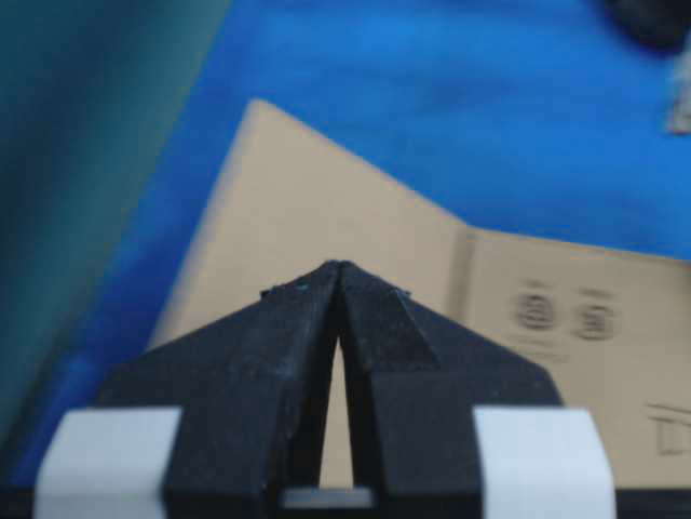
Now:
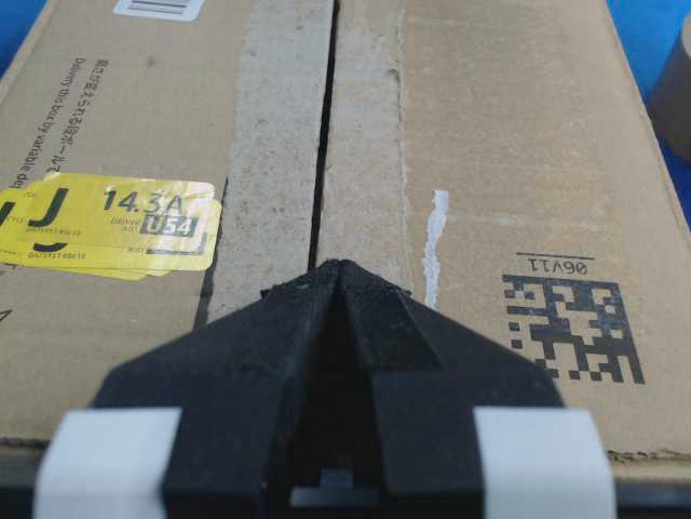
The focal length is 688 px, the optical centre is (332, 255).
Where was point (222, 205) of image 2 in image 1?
out of view
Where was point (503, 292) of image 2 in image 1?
out of view
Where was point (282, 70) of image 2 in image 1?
out of view
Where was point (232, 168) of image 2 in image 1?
out of view
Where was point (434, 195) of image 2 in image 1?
out of view
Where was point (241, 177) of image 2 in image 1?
out of view
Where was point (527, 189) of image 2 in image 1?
out of view
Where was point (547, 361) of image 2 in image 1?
out of view
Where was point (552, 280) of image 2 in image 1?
out of view
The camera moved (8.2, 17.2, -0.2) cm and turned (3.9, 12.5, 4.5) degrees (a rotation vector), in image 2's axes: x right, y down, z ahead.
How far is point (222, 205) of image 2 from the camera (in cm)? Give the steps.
Match in image 1: out of view, so can't triangulate
Estimated depth ≈ 18.2 cm
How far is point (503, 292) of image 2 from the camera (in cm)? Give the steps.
Match in image 1: out of view, so can't triangulate
Estimated depth ≈ 17.5 cm
